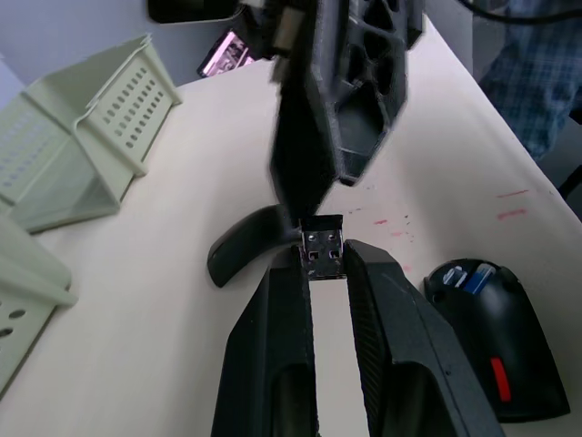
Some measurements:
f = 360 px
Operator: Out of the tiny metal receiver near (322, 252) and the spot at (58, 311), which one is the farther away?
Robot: spot at (58, 311)
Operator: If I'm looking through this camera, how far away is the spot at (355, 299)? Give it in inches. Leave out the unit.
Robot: 3.4
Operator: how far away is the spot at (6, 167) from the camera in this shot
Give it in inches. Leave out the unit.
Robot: 22.6
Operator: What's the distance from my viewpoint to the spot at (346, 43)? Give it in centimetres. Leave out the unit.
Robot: 9.1
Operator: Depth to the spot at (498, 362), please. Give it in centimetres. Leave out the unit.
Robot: 19.1
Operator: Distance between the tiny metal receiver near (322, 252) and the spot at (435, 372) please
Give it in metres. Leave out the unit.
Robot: 0.050
